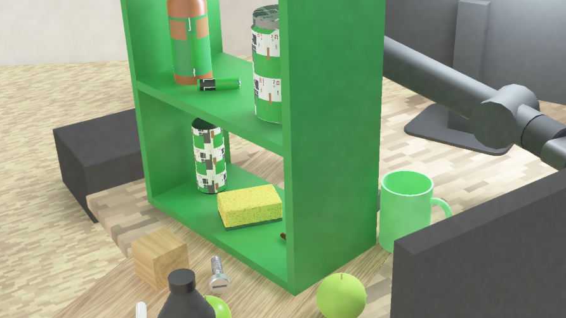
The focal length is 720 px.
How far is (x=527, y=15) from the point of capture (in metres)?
1.333

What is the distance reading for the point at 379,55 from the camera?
39.01 inches

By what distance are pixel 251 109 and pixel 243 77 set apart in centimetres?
13.0

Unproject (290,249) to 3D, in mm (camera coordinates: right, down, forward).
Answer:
(11, 128, 1006)

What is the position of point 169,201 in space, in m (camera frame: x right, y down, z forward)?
(-0.199, 0.074, 1.255)

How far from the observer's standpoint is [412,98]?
1663 mm

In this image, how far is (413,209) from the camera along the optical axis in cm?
107.9

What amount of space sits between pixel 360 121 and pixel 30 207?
6.913 ft

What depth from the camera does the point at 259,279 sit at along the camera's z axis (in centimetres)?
107.6

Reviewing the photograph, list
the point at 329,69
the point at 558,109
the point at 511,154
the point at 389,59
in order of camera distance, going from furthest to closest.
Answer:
the point at 558,109 → the point at 511,154 → the point at 389,59 → the point at 329,69

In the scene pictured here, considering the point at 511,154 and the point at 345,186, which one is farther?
the point at 511,154

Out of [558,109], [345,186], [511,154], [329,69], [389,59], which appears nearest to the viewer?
[329,69]

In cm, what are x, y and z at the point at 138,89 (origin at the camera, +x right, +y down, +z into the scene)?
(-23.7, -11.3, 116.9)

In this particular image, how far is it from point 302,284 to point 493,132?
40.9cm

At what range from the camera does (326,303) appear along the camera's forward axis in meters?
0.959

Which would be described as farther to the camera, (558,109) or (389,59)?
(558,109)

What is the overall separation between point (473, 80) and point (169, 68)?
0.506 metres

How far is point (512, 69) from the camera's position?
1.393 metres

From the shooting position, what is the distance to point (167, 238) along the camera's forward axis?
1.075 metres

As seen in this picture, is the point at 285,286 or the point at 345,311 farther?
the point at 285,286

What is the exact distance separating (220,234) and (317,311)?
23.3 centimetres

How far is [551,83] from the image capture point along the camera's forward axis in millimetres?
1360

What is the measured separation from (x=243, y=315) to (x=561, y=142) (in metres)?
0.534
